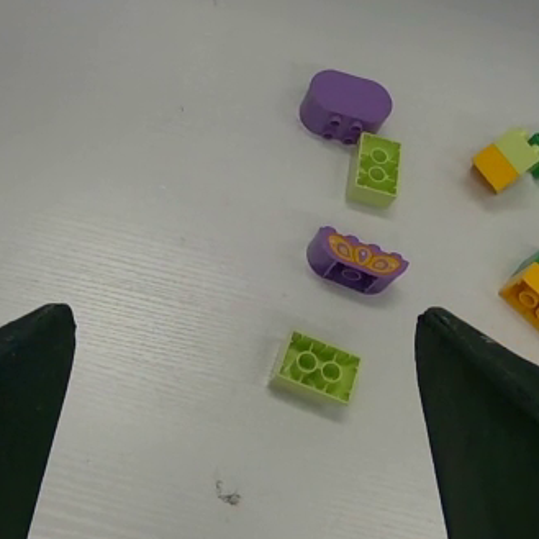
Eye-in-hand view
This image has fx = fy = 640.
**Estimate the width of the purple brick at pixel (344, 105): is it above 5 inches? Answer in JSON.**
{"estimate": false}

**To get to the purple brick at pixel (344, 105) in this view, which way must the lime-and-orange lego at pixel (497, 171) slide, left or right? Answer in JSON.**
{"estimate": "left"}

**Express, in the camera's frame, the shift needed to bring the lime-green brick at pixel (377, 154) to the location of the purple brick at pixel (344, 105): left/right, up/down, forward/back. Use inches. Count right and down and forward as positive. Answer in JSON.**
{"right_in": -0.9, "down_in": -1.4, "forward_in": -0.1}

